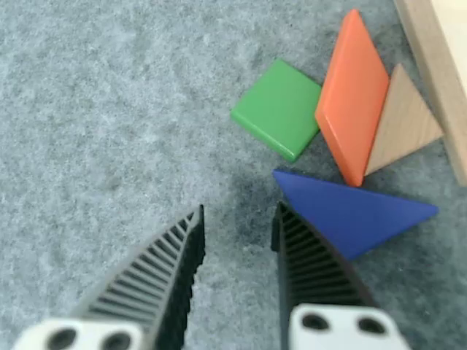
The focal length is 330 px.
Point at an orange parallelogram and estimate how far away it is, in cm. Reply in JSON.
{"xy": [353, 135], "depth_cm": 12.2}
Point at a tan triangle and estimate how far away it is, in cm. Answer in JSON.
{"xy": [400, 124], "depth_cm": 12.5}
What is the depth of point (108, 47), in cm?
17.0
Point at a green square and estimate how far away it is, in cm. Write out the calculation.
Pixel: (279, 109)
Edges: (253, 84), (317, 133)
Size in pixels = √((317 − 253)² + (133 − 84)²) = 81 px
Real size ≈ 3.3 cm
Depth = focal length × real size / size in pixels = 330 × 3.3 / 81 = 13.4 cm
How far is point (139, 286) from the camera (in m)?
0.087
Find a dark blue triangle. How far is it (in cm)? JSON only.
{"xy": [357, 216], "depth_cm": 12.1}
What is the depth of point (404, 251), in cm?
12.6
